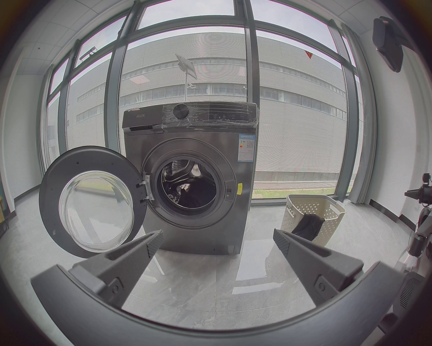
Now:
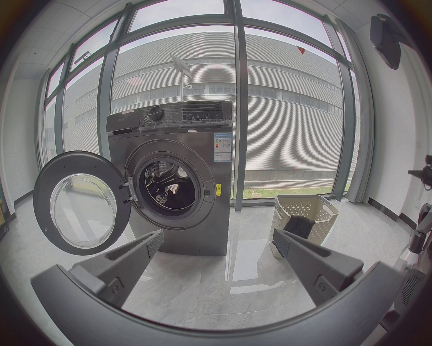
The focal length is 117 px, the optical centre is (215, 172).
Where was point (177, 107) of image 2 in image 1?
[202, 106]
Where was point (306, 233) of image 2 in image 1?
[316, 230]
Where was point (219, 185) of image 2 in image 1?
[240, 184]
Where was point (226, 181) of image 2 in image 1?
[247, 181]
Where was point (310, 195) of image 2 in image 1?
[317, 196]
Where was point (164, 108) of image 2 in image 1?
[189, 107]
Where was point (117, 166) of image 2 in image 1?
[134, 164]
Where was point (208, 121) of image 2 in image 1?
[234, 122]
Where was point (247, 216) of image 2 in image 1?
[255, 216]
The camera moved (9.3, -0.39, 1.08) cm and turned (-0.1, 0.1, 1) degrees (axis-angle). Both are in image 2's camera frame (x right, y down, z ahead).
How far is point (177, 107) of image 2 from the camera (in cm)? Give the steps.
Match in image 1: (202, 106)
Lens distortion: too large to triangulate
Estimated depth ≈ 40.1 cm
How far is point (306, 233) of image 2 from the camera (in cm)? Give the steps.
Match in image 1: (316, 230)
Lens distortion: too large to triangulate
Estimated depth ≈ 45.6 cm
